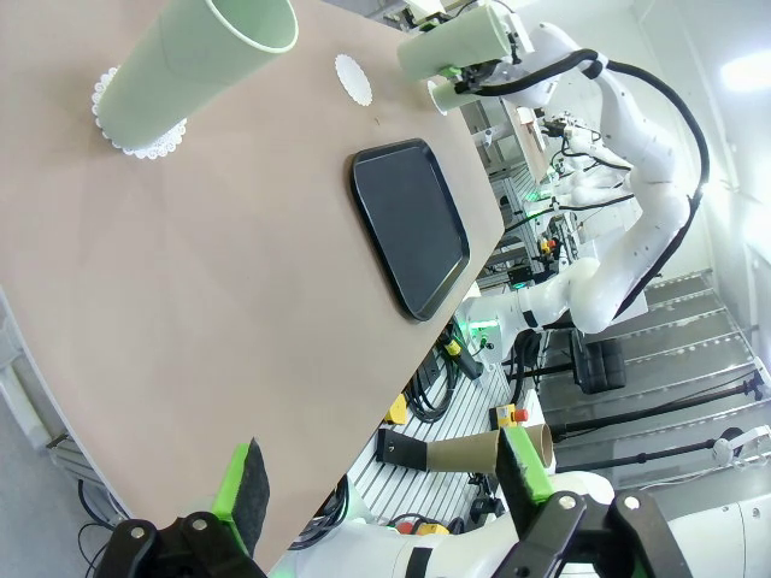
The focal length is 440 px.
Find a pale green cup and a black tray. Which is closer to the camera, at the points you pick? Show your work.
Pale green cup: at (472, 39), depth: about 56.1 cm
Black tray: at (400, 192), depth: about 69.2 cm
Depths: 56.1 < 69.2
Answer: pale green cup
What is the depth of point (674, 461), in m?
2.793
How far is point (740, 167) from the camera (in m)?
2.818
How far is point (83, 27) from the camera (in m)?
0.262
